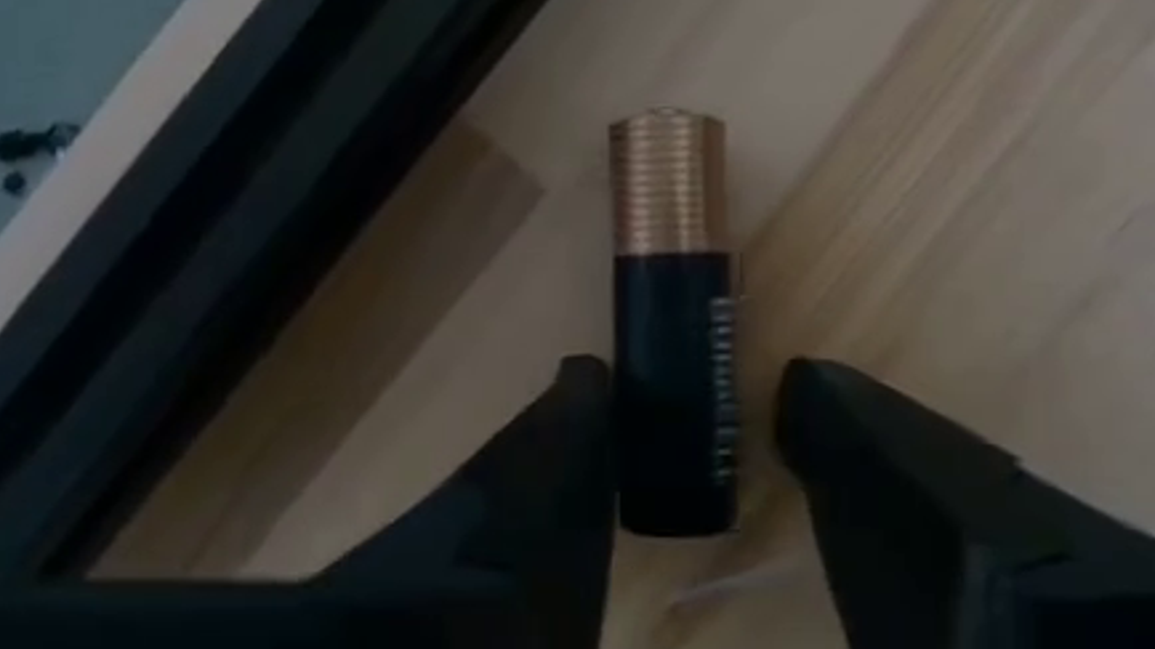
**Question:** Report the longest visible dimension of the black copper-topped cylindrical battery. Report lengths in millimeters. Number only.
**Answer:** 46

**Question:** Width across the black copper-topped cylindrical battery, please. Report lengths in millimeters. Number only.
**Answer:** 13

